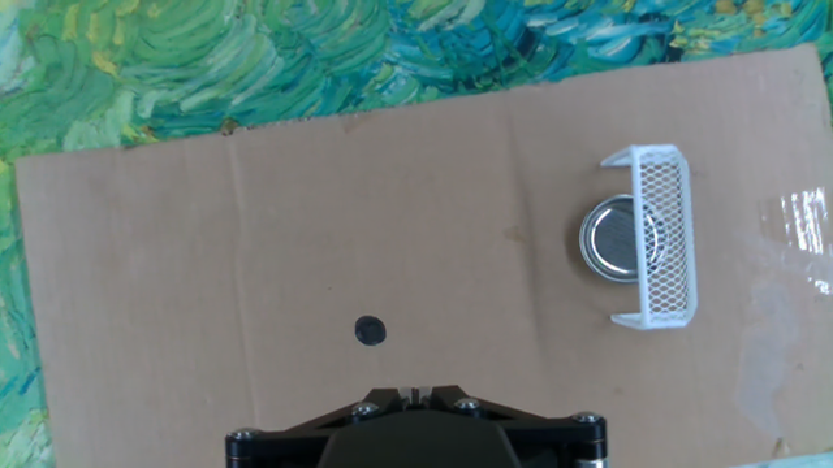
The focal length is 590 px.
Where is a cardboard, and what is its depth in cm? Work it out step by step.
Location: (326, 222)
Opposite edges: (41, 353), (804, 251)
Size in pixels = sqrt((804 - 41)^2 + (353 - 251)^2) = 770 px
Real size: about 52.0 cm
Depth = focal length * real size / size in pixels = 590 * 52.0 / 770 = 39.8 cm
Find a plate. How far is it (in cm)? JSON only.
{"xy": [618, 241], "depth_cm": 39.6}
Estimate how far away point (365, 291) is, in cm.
39.8
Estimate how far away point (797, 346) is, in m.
0.398
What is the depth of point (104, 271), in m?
0.396
